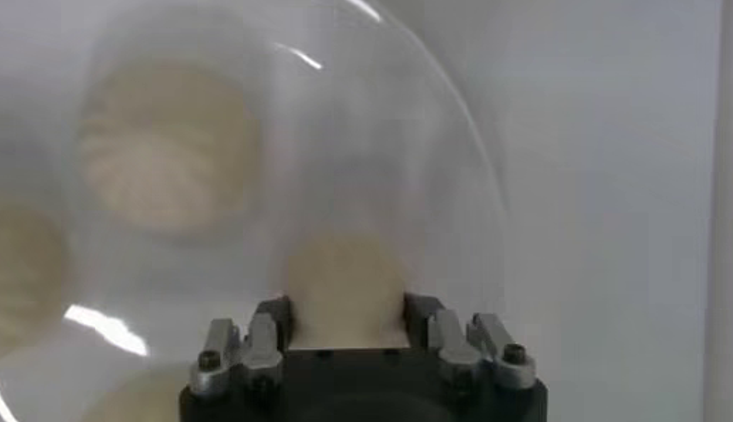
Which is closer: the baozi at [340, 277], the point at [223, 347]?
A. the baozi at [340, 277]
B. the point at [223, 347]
B
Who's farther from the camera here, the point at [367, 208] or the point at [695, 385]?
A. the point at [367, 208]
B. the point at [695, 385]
B
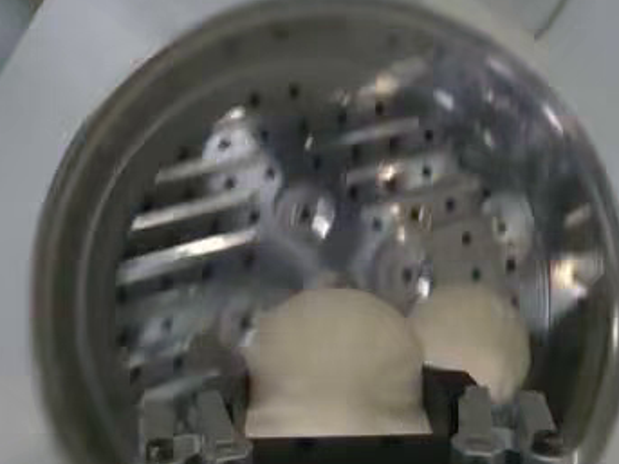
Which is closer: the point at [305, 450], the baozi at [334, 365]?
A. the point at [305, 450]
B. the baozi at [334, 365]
A
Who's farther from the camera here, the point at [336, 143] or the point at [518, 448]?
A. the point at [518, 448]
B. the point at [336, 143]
B
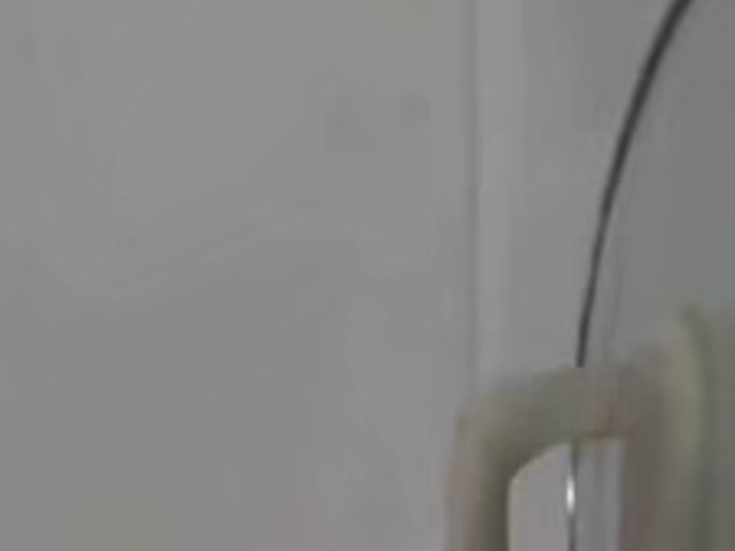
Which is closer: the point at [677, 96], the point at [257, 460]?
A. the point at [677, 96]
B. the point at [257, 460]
A
